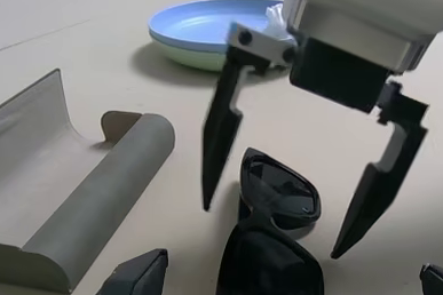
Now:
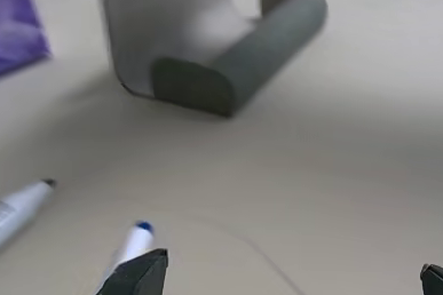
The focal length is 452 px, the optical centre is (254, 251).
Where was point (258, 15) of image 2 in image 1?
[103, 140]
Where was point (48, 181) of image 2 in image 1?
out of view
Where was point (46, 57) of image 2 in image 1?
out of view
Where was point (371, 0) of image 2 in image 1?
hidden
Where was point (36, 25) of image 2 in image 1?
out of view
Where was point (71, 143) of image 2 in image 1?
out of view
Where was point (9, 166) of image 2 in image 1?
out of view
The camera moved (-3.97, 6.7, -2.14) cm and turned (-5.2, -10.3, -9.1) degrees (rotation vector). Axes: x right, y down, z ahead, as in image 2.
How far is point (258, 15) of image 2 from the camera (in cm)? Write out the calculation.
Match in image 1: (103, 140)
Lens distortion: small
Corrected for the turn = (103, 140) rotated by (5.2, 10.3, 9.1) degrees = (208, 85)
Disparity in y = 85 - 15 = 70 px
Pixels from centre = 85 - 251 = -166 px
Depth = (focal length * move down - pixels from centre * move ahead) / disparity = (452 * 6.7 - (-166) * (-2.14)) / 70 = (3028.4 - 355.24) / 70 = 2673.16 / 70 = 38.2 cm
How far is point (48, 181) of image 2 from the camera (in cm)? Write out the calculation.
Match in image 1: out of view, so can't triangulate
Depth by eye ≈ 22.1 cm
